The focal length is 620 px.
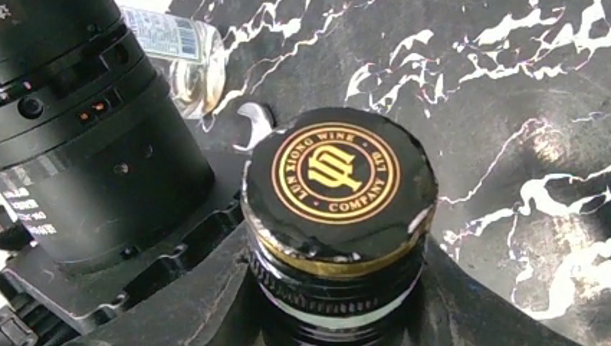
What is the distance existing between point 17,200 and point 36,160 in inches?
0.64

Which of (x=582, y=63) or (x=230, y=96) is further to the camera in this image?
(x=230, y=96)

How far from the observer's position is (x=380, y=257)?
3.49 inches

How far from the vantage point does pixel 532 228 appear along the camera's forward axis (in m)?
0.297

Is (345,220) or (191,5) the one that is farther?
(191,5)

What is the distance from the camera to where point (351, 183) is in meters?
0.094

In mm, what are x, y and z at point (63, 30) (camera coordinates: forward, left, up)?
(165, 63, 37)

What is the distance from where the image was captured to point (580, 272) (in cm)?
27.7

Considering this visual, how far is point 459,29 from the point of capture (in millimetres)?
336

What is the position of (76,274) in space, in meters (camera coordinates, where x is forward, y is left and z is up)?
(0.193, 0.069, -0.031)

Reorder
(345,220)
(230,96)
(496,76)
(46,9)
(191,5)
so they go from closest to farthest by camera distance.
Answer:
(345,220)
(46,9)
(496,76)
(230,96)
(191,5)

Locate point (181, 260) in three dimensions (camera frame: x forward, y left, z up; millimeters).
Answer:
(183, 35, -25)

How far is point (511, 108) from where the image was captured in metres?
0.309

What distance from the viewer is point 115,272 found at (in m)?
0.186

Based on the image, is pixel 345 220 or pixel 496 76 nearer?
pixel 345 220

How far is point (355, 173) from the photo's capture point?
0.095 m

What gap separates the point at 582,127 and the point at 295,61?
234mm

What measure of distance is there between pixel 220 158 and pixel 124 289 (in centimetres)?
6.0

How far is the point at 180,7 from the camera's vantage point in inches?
24.11

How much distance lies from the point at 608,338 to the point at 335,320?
0.691 feet

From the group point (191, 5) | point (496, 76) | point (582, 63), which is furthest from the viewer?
point (191, 5)

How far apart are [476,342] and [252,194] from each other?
39 mm

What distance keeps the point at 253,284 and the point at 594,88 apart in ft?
0.727
